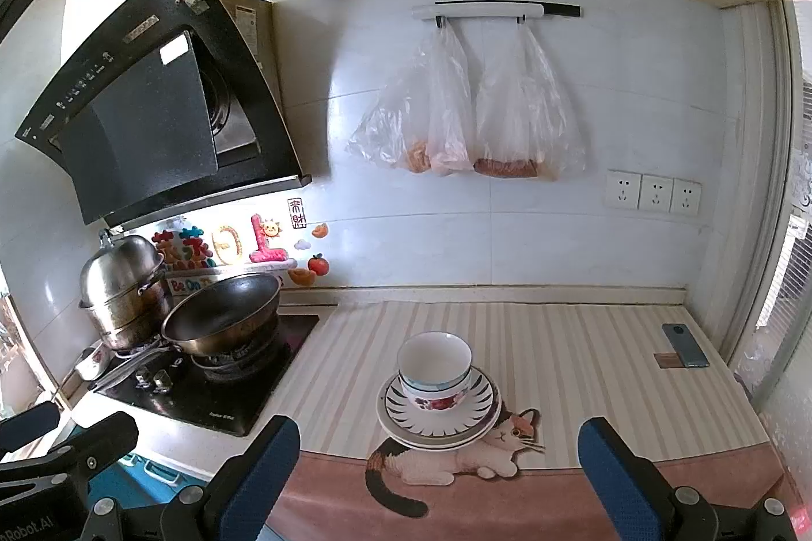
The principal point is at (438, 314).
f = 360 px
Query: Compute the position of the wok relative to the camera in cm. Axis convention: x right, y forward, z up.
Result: (-50.8, 72.5, 0.4)
